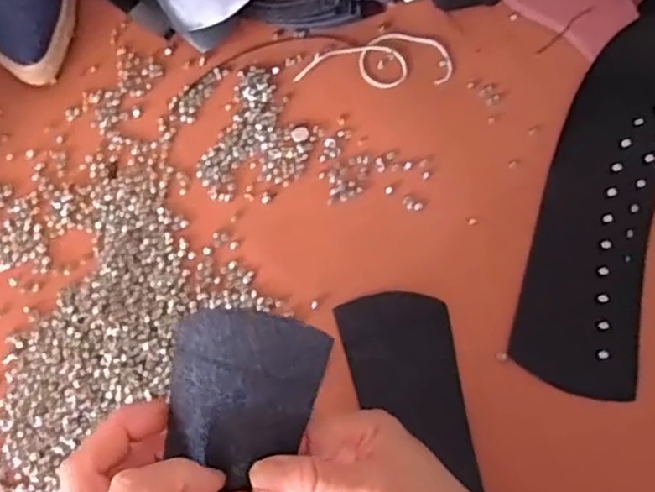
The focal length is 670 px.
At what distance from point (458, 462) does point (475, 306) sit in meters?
0.09

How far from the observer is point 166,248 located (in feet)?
1.33

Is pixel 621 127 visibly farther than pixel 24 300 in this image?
Yes

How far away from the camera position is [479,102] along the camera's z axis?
1.475 feet

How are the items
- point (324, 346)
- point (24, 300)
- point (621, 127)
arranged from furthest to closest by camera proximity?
point (621, 127) > point (24, 300) > point (324, 346)

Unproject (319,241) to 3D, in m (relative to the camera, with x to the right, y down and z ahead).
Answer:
(-0.005, -0.002, 0.411)

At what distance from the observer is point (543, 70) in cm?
45.4

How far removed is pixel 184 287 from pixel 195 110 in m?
0.12

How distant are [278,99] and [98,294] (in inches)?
6.66

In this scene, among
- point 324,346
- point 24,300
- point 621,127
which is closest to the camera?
point 324,346

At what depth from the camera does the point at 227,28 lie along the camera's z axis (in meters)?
0.46

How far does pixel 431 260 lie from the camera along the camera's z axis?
410 millimetres

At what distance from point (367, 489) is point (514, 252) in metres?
0.20

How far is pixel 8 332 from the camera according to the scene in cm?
38.4

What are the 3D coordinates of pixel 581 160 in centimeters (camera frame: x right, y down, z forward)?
(16.1, -5.3, 43.0)

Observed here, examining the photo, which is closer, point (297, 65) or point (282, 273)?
point (282, 273)

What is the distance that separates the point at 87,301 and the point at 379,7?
0.909 feet

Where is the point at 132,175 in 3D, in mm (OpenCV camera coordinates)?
(-124, -44, 424)

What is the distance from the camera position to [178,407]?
0.29 metres

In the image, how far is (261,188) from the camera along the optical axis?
1.389 feet

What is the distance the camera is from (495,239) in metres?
0.41

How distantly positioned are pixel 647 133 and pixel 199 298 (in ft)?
0.98

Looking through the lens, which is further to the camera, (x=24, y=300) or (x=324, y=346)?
(x=24, y=300)
